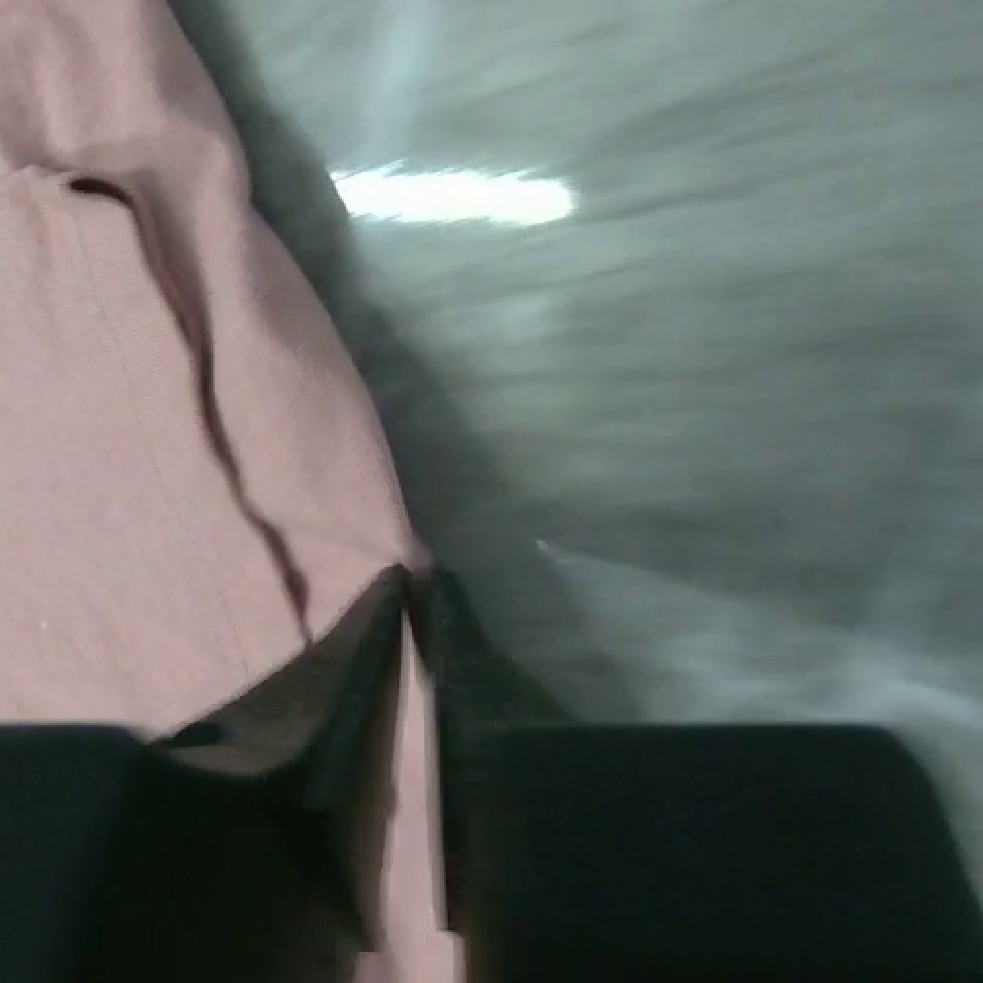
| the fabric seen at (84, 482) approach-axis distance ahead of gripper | 5 cm |
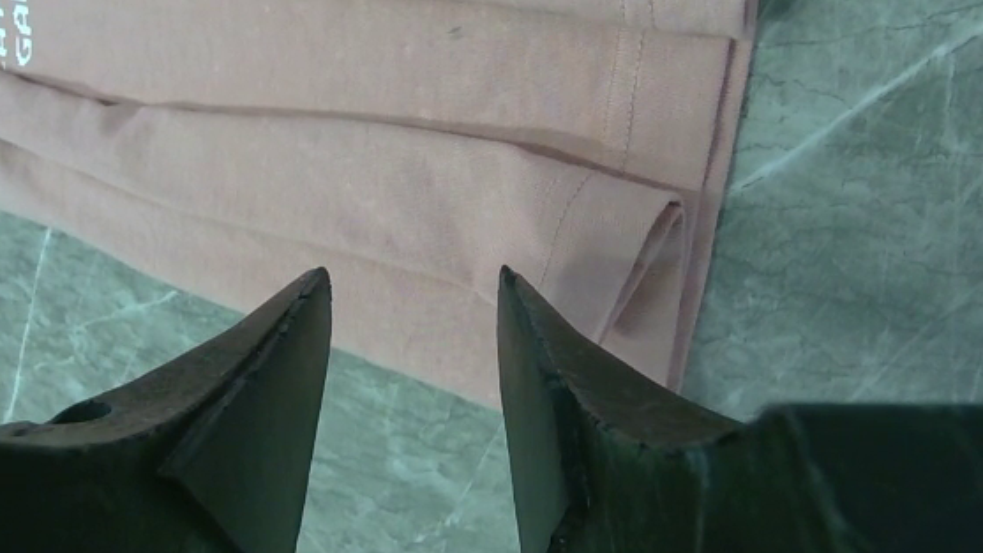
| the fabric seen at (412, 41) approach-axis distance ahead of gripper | 8 cm |
